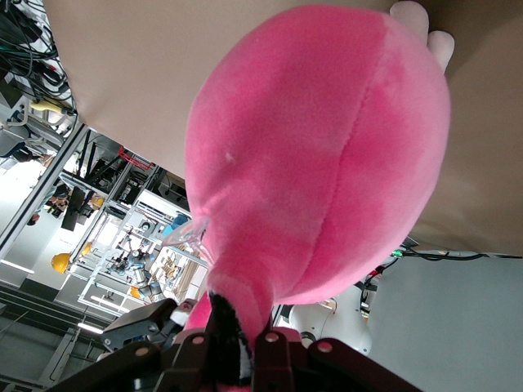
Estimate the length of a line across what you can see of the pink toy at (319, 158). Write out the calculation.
Real size: about 13.1 cm
Edge pixels: (236, 45), (389, 253)
Size in the image = sqrt((389 - 236)^2 + (253 - 45)^2) = 258 px
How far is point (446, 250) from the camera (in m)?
0.95
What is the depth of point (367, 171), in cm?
14.2
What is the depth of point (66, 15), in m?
0.65
